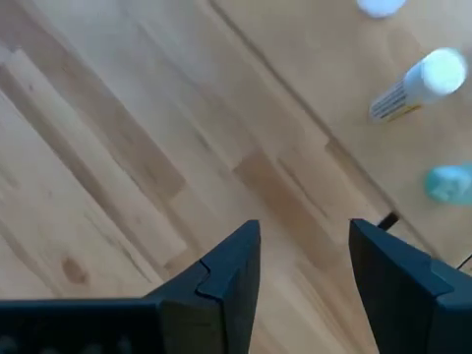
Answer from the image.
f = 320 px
**If the two vertical halves of the frame changed places, would the bottle located at (434, 79) be found to the right of the centre line?**
no

**Would the bottle located at (434, 79) be cut away before the middle if you cropped the photo bit by bit from its right side?**
yes

